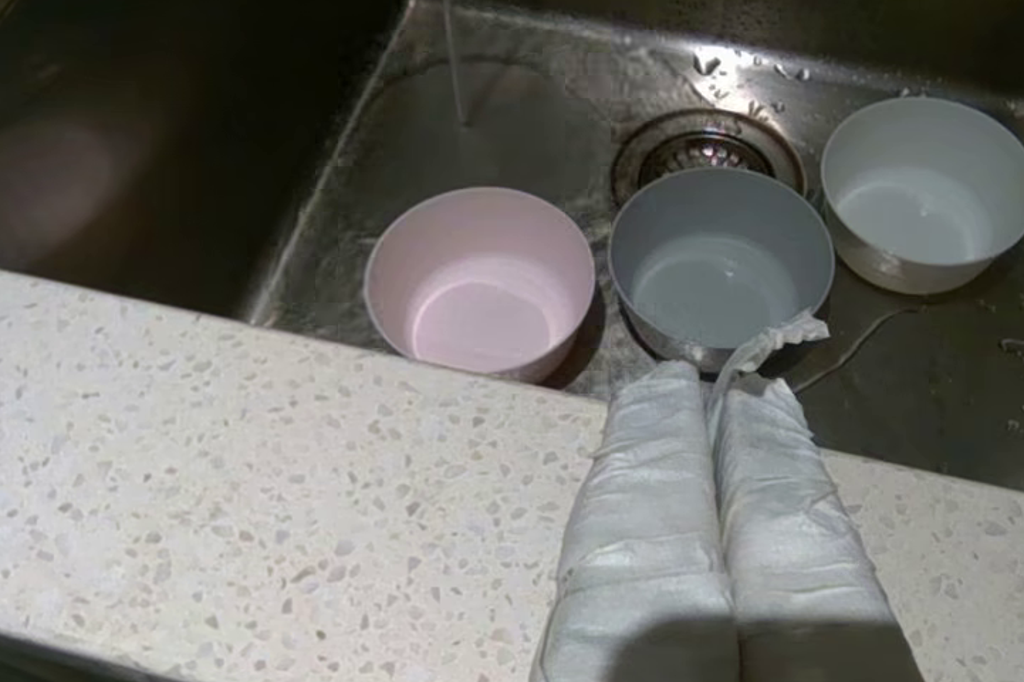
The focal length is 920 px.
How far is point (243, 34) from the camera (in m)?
0.483
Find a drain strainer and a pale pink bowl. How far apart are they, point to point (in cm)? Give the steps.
Drain strainer: pixel (696, 139), depth ≈ 58.1 cm
Pale pink bowl: pixel (480, 277), depth ≈ 52.9 cm
Gap in the image plane ≈ 16.2 cm
Depth gap = 58.1 - 52.9 = 5.2 cm
Total distance = √(gap in the image plane² + depth gap²) = √(16.2² + 5.2²) = 17.0 cm
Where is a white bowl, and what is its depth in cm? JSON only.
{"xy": [929, 178], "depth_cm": 54.0}
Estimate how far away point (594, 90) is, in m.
0.602
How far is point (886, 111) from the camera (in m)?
0.527
